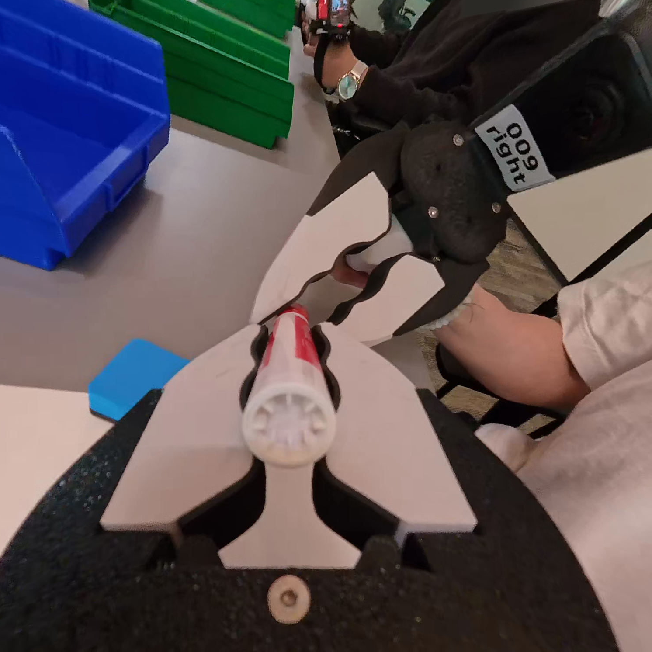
- the point at (501, 147)/the point at (199, 111) farther from lens: The point at (199, 111)
- proximity winner the point at (403, 337) vs the point at (78, 437): The point at (78, 437)
- 3D distance between the point at (432, 149) and the point at (392, 49): 45.5 inches
- the point at (432, 149) distance from lens: 7.4 inches
- range to the point at (56, 77): 12.6 inches
- direct distance the point at (501, 147)–the point at (56, 77): 15.0 inches
- the point at (392, 49) range from camera: 43.5 inches
